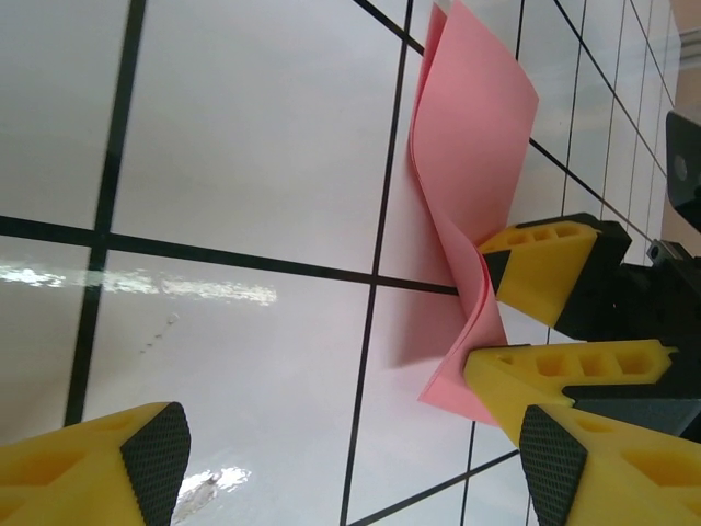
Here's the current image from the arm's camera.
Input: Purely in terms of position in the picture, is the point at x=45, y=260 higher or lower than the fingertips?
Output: In the picture, the point at x=45, y=260 appears higher than the fingertips.
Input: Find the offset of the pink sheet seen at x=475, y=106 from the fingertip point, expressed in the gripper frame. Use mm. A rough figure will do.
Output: Move 62 millimetres right, 47 millimetres up and 163 millimetres forward.
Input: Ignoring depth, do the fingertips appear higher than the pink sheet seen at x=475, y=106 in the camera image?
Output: No.
